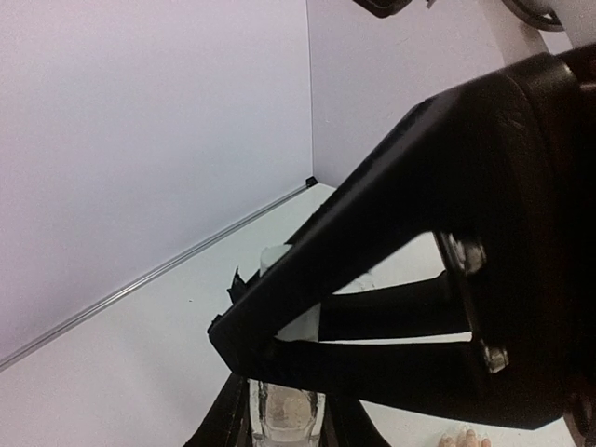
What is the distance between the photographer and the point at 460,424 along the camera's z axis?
286 mm

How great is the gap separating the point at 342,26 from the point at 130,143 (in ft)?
1.75

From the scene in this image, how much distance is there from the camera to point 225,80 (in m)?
0.58

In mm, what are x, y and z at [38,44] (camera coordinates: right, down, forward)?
(-364, -251, 311)

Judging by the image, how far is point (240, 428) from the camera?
0.06m

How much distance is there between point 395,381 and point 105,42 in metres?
0.55

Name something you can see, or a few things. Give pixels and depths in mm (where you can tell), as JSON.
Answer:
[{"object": "white cap", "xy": [304, 327], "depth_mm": 74}, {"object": "clear bottle", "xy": [284, 420]}]

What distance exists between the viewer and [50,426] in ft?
0.91

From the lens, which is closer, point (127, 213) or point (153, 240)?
point (127, 213)

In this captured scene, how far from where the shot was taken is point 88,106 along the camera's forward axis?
1.330 ft

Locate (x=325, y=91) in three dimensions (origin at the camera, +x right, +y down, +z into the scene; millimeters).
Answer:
(89, -317, 753)

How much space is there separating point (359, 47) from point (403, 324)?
70.4cm

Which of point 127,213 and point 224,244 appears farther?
point 224,244

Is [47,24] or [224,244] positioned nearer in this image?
[47,24]

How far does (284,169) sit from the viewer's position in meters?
0.78

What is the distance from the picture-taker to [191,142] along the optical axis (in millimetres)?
571

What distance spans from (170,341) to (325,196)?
0.50 m

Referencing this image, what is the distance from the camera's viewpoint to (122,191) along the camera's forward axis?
0.49 meters
